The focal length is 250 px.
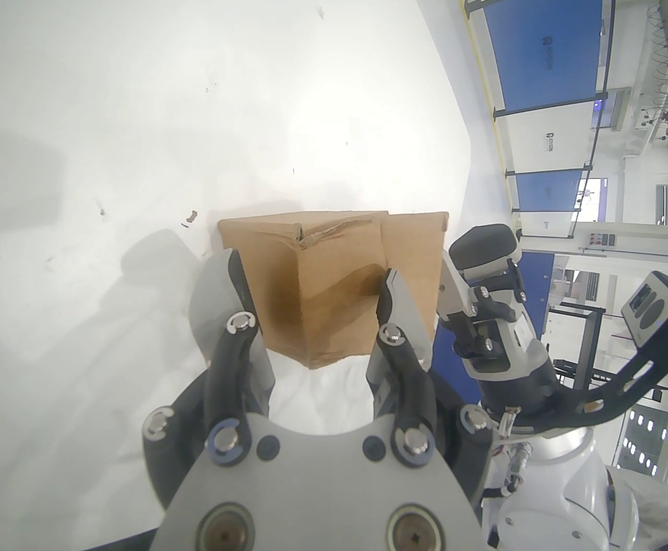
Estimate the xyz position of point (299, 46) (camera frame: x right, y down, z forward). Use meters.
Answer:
(-0.019, -0.181, 0.189)

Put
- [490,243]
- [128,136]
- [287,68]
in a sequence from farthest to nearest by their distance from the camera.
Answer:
[490,243] > [287,68] > [128,136]

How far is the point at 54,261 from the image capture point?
0.107 m

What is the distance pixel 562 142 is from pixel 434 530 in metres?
4.715

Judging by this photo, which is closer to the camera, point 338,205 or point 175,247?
point 175,247

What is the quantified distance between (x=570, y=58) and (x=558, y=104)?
60.9cm

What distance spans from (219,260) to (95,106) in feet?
0.319

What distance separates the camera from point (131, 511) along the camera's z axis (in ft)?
0.469

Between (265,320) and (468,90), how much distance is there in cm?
321.5

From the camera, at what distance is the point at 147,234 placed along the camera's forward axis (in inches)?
5.30

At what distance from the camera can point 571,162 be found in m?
3.268

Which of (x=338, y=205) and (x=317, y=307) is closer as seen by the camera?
(x=317, y=307)

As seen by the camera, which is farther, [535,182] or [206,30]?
[535,182]

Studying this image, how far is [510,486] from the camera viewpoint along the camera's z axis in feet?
0.493

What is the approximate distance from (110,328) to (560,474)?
305 mm

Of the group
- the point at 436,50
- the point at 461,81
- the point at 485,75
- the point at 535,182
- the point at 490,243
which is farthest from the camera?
the point at 535,182

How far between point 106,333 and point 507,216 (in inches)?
223.36

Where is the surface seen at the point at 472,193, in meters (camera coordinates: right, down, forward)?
(1.729, -0.957, 2.859)

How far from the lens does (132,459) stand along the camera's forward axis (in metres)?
0.142

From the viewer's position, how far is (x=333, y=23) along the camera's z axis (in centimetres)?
21.0

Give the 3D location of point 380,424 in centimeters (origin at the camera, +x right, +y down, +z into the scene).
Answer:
(1.5, 3.9, 6.5)

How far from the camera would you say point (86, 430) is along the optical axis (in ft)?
0.405

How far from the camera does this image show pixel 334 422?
0.296 m
